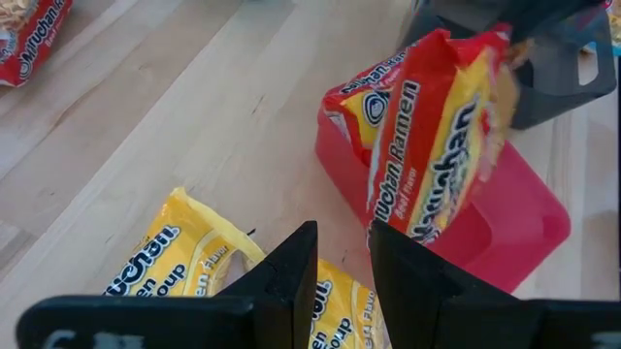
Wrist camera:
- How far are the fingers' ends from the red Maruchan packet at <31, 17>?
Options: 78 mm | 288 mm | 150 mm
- 288 mm
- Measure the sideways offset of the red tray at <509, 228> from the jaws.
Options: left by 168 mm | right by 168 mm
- right by 168 mm
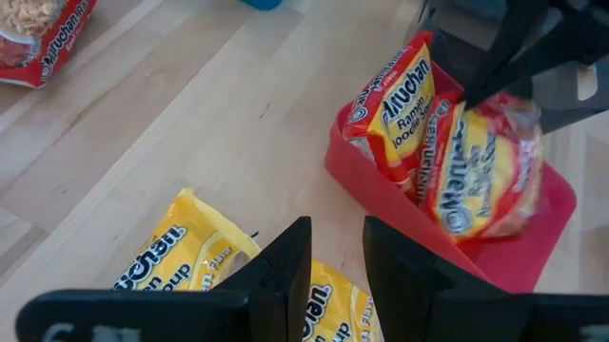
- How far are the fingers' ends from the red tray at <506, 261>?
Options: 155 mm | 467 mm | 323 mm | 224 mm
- 224 mm
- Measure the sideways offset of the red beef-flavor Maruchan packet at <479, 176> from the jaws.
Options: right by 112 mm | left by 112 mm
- right by 112 mm
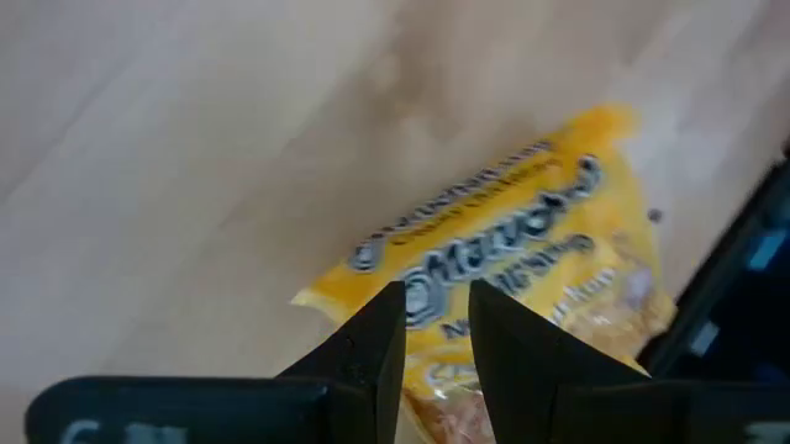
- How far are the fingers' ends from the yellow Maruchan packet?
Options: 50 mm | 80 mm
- 50 mm
